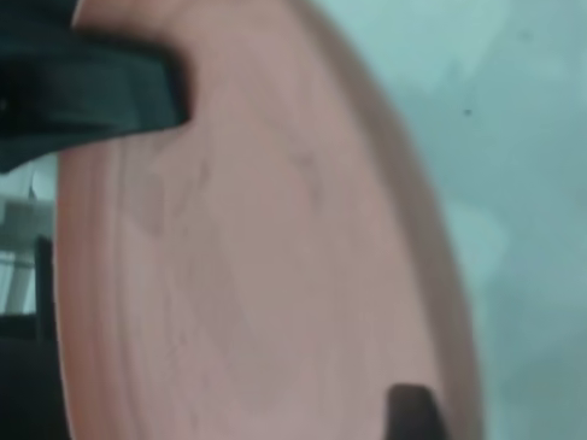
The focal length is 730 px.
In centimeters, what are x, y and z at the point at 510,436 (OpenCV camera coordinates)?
(9.8, 9.8, 32.6)

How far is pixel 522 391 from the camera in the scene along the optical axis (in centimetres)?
32.3

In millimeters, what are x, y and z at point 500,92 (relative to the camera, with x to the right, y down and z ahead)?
(103, -64, 367)

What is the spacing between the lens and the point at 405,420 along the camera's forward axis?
0.103 metres

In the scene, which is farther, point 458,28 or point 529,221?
point 458,28

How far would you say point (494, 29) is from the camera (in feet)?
1.240

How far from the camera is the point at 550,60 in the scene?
1.113 feet

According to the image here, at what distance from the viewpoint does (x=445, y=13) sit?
0.419 meters

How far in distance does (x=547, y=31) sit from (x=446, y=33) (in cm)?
8.1

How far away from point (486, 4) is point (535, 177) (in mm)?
107

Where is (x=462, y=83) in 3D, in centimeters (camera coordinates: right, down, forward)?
(9.0, -7.3, 39.5)

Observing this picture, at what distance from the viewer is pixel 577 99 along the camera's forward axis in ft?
1.050

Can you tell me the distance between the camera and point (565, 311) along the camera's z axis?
307 mm

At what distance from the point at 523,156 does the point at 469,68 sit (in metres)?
0.071

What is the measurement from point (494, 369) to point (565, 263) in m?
0.063

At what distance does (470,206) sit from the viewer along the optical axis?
0.374m

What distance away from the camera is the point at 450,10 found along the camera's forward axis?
41.4 centimetres

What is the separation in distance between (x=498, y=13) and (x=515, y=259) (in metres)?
0.129

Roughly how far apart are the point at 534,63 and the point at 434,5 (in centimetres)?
9.9
